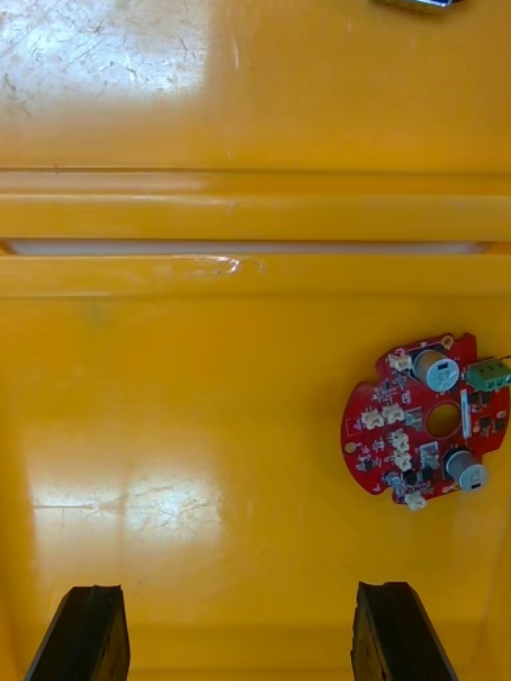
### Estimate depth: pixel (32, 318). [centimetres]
About 24.6 centimetres

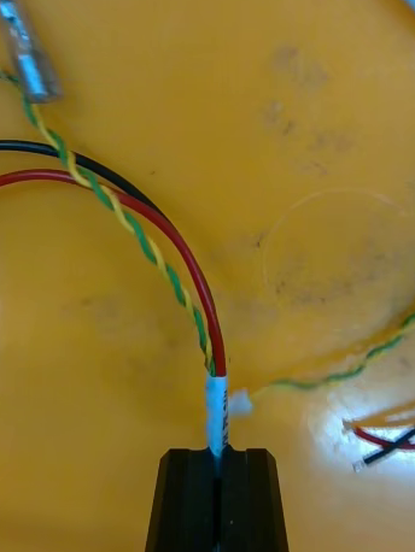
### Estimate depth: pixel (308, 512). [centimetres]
About 12.8 centimetres

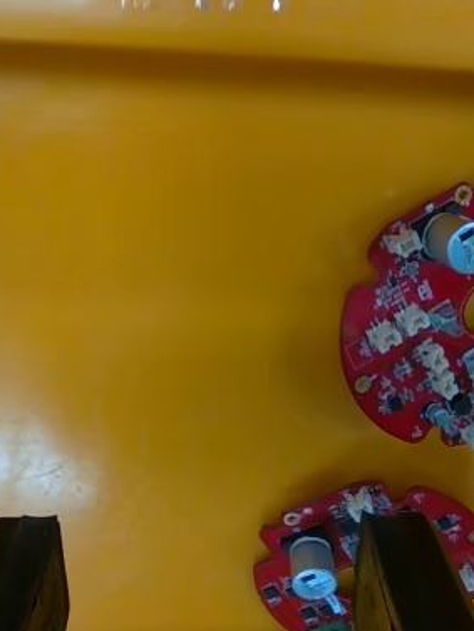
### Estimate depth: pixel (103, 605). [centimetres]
About 26.9 centimetres

